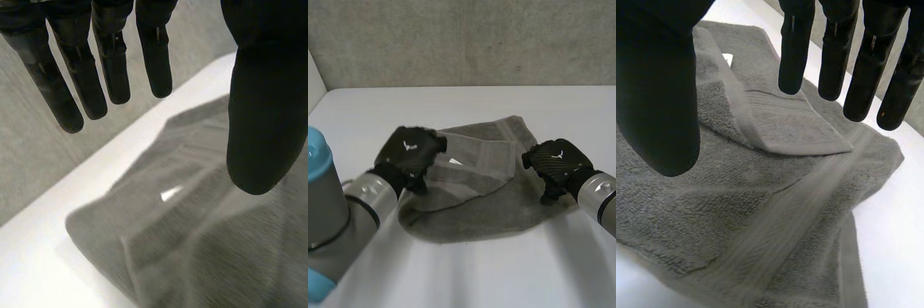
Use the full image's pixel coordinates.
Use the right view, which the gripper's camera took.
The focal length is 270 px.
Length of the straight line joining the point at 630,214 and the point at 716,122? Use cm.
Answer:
approx 11.3 cm
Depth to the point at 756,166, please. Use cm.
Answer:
25.2 cm or so.
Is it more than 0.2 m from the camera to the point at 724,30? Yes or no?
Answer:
yes
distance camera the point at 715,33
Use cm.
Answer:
The camera is 41.2 cm from the point at 715,33.
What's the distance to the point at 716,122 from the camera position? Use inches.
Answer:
Maybe 9.9 in.
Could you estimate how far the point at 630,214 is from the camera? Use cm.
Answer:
Depth: 16.6 cm.
